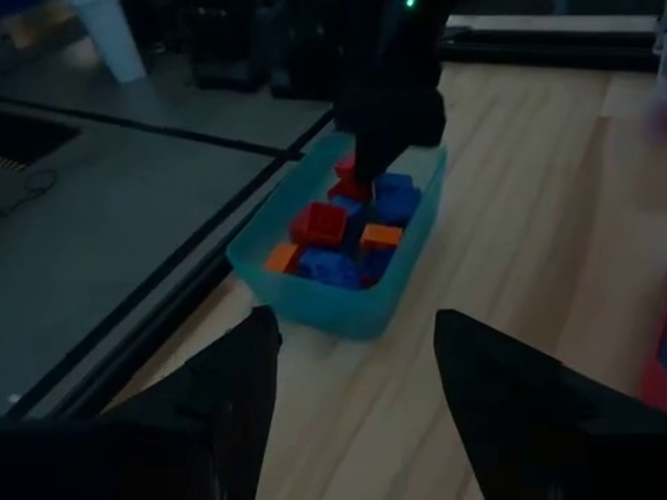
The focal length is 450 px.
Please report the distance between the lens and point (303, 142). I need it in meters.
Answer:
~2.270 meters
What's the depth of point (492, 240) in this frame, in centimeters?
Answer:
~39.4 centimeters
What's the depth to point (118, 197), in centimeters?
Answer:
~218.2 centimeters
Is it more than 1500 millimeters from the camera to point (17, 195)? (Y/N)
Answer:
Y
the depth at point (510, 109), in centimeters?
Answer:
~54.5 centimeters
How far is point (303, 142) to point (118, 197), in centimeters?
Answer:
~95.3 centimeters
